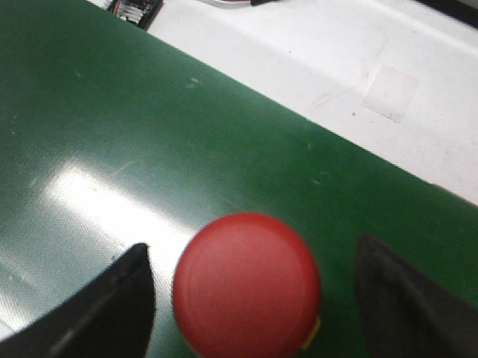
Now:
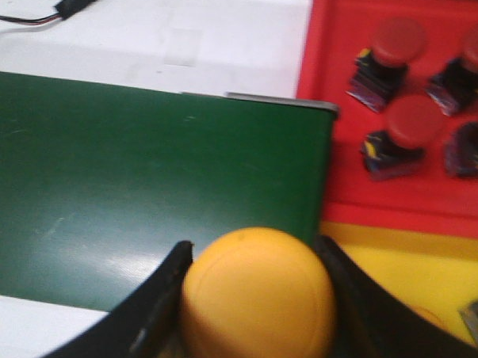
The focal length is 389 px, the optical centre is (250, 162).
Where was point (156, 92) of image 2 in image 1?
[404, 170]
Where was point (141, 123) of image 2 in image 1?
[373, 208]
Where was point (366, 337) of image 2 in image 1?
on the gripper
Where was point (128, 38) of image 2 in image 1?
[325, 56]
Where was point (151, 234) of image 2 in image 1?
out of view
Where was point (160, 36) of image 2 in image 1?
[365, 68]
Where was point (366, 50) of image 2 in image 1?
out of view
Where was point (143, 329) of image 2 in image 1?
on the gripper
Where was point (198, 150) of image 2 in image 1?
[449, 283]
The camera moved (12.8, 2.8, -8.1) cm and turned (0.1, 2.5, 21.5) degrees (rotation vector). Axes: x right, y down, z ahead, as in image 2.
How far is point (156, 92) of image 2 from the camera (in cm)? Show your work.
In image 1: (404, 170)
Lens distortion: small
With the camera's turn undone = (404, 170) rotated by (-0.1, -2.5, -21.5) degrees = (378, 118)
Disparity in x = 378 − 156 = 222 px
Pixels from centre = 378 − 250 = 128 px
Depth = (focal length × move right − pixels from centre × move ahead) / disparity = (389 × 12.8 − 128 × (-8.1)) / 222 = (4979.2 − (-1036.8)) / 222 = 6016 / 222 = 27.1 cm
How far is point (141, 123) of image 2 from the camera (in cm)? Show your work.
In image 1: (373, 208)
Lens distortion: small
With the camera's turn undone = (373, 208) rotated by (-0.1, -2.5, -21.5) degrees = (363, 164)
Disparity in x = 363 − 141 = 222 px
Pixels from centre = 363 − 250 = 113 px
Depth = (focal length × move right − pixels from centre × move ahead) / disparity = (389 × 12.8 − 113 × (-8.1)) / 222 = (4979.2 − (-915.3)) / 222 = 5894.5 / 222 = 26.6 cm
